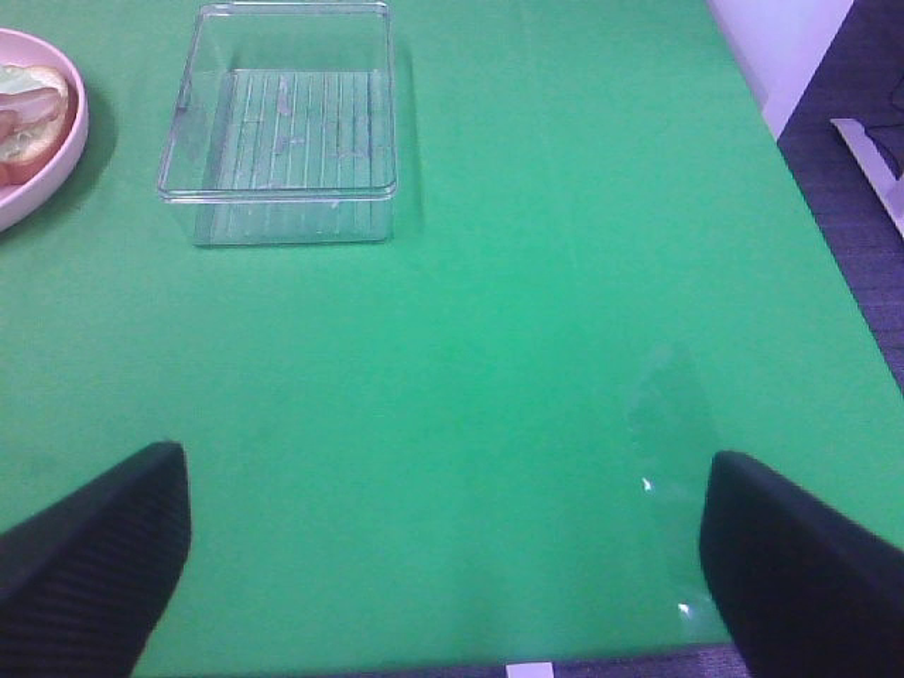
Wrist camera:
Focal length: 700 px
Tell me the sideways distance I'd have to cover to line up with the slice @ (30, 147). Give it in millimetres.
Best guess: 250 mm left.
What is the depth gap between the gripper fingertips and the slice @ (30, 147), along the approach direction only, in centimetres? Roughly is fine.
The slice @ (30, 147): 35 cm.
